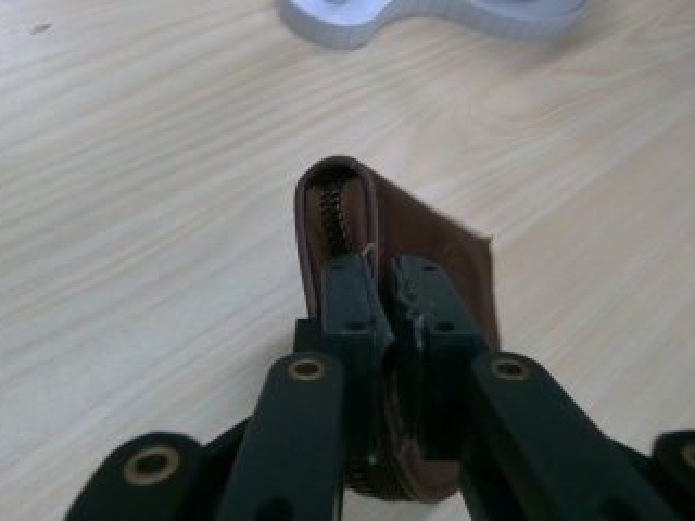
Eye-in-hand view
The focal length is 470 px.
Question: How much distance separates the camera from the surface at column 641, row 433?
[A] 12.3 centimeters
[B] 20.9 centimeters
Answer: [B] 20.9 centimeters

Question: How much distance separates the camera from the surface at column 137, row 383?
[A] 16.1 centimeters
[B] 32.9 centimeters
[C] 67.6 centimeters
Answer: [A] 16.1 centimeters

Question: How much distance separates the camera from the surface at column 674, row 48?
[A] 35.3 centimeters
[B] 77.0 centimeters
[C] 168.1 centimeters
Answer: [A] 35.3 centimeters

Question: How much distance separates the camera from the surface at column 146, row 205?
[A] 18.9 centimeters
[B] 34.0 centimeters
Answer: [A] 18.9 centimeters

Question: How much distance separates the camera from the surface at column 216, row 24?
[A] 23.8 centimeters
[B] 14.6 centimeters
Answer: [A] 23.8 centimeters

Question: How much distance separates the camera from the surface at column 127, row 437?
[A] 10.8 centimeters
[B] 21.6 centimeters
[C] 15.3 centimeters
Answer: [C] 15.3 centimeters

